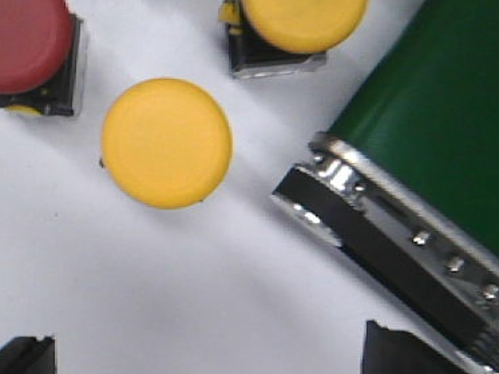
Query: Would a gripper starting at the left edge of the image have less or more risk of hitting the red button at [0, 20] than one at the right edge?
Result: more
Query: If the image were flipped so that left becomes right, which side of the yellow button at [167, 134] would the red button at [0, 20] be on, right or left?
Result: right
